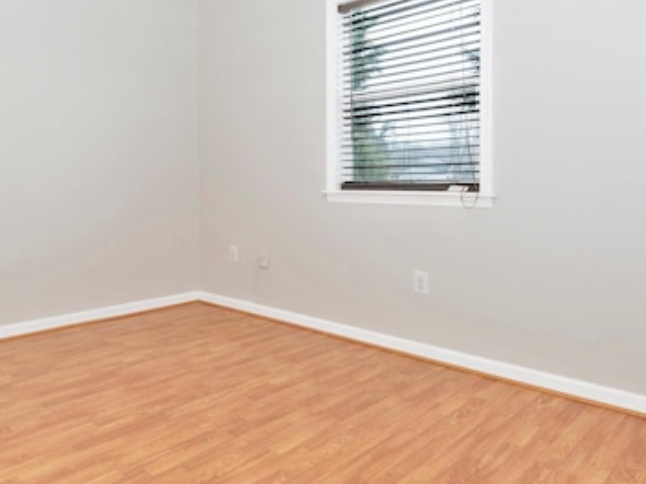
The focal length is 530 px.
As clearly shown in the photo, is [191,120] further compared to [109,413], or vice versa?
[191,120]

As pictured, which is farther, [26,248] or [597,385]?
[26,248]

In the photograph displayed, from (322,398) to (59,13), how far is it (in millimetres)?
2933

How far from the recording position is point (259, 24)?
12.2 ft

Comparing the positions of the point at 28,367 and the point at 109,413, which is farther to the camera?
the point at 28,367

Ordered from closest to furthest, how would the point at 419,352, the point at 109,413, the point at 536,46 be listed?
the point at 109,413 < the point at 536,46 < the point at 419,352

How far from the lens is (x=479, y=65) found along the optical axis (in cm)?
282

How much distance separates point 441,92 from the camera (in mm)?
3014

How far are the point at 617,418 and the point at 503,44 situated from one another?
5.63 feet

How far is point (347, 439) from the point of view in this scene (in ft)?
6.99

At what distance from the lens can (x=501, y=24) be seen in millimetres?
2695

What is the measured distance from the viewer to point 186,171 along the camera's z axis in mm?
4181

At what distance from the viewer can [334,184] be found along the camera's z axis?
11.4 feet

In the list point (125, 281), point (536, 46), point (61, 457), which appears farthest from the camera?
point (125, 281)

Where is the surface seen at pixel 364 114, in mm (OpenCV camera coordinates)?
(242, -805, 3357)

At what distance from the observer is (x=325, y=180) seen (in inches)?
137

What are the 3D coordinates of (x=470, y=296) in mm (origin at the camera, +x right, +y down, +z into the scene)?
(731, 262, 2944)

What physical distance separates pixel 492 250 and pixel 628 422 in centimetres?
87

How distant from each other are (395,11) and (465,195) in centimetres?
117

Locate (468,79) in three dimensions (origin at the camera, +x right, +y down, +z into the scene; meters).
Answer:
(0.75, -0.86, 2.89)

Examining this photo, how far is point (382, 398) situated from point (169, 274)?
2.21 meters

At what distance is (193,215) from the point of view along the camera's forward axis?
168 inches

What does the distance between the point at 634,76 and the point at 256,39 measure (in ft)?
7.72
